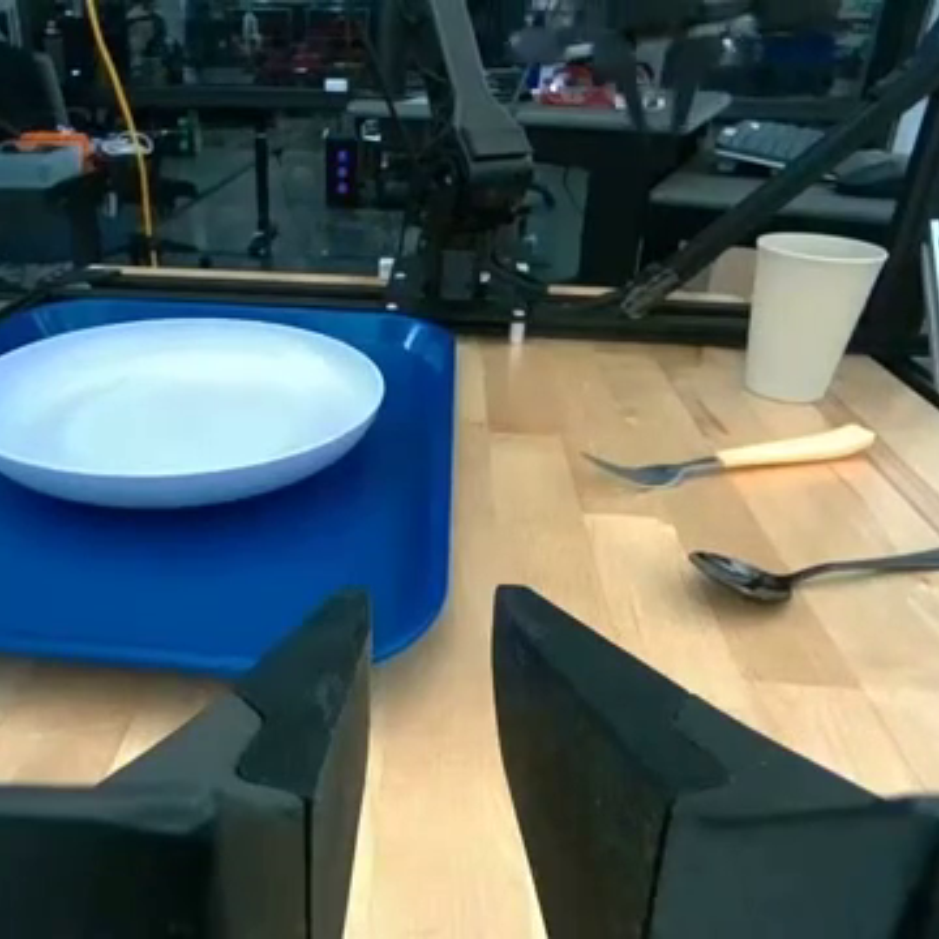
If I'm looking through this camera, how far away is the spoon @ (757, 585)?
Answer: The spoon @ (757, 585) sits about 383 millimeters away.
Is the spoon @ (757, 585) leftwards compared to the claw? Write 1 for yes and 0 for no.
Answer: 0
